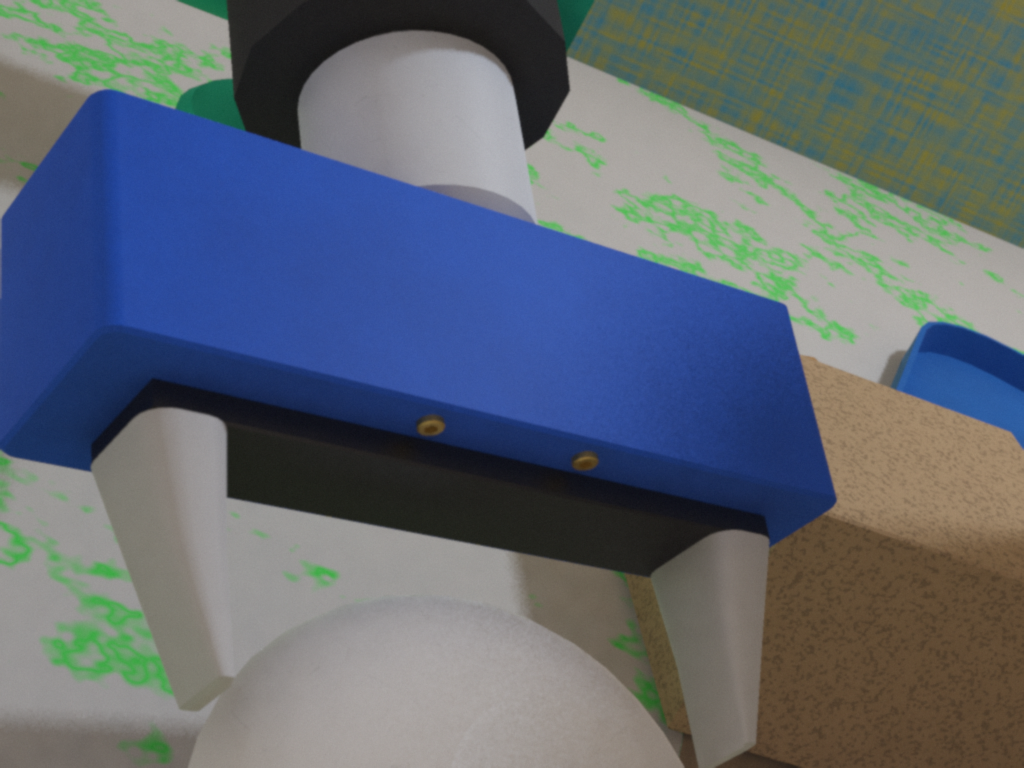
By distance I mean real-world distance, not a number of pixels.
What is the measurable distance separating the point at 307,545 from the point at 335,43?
0.169 meters

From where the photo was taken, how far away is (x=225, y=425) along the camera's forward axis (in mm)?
287

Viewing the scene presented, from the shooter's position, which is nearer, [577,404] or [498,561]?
[577,404]

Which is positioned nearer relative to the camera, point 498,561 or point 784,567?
point 784,567

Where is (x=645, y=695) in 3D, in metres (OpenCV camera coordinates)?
(0.037, 0.085, 0.490)

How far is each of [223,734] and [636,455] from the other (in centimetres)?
9.3

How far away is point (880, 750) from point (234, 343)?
27.4cm

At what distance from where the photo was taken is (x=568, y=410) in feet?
1.057

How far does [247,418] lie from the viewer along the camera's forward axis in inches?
11.43

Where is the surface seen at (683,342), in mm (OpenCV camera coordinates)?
(34, -8, 353)

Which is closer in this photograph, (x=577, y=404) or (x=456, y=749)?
(x=456, y=749)

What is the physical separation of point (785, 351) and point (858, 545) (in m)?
0.101

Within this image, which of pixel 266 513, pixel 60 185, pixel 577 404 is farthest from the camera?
pixel 266 513

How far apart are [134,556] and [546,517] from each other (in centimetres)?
8.3

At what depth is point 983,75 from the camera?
3.538 feet

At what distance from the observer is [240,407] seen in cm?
29.1

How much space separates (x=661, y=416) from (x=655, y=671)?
0.176 meters

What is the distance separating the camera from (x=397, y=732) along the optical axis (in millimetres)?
276

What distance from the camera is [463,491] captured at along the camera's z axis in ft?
1.045

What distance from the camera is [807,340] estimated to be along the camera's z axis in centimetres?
80.3

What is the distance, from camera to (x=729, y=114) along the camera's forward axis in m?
1.081

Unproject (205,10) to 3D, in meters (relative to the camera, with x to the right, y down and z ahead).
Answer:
(-0.070, -0.086, 0.410)

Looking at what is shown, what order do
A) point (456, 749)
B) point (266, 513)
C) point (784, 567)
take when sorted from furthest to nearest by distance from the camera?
point (266, 513) → point (784, 567) → point (456, 749)
